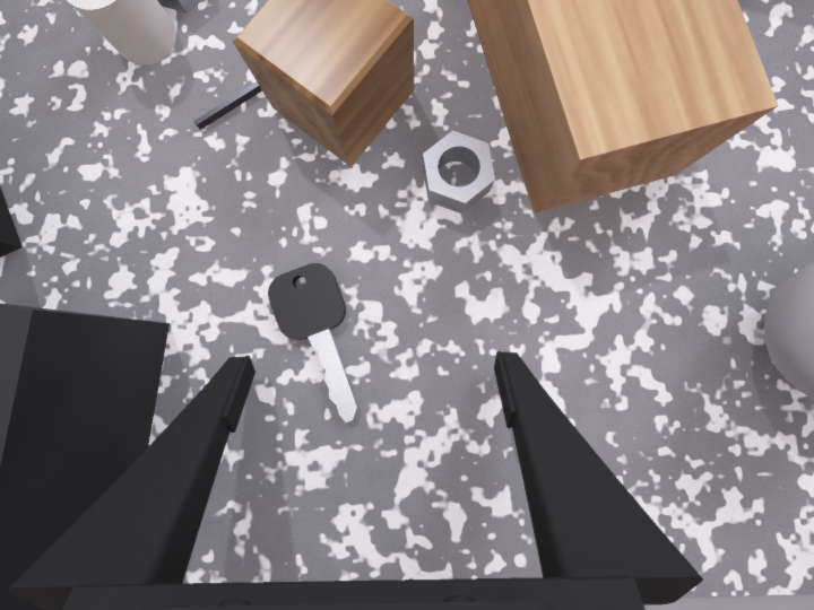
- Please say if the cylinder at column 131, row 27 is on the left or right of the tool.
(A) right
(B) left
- B
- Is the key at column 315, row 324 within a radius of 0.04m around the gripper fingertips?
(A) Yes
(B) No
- A
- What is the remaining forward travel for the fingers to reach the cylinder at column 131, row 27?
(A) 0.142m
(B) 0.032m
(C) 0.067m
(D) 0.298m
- C
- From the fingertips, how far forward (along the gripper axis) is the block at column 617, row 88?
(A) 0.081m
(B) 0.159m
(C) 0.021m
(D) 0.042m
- C
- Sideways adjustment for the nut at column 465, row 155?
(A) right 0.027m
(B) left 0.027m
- A
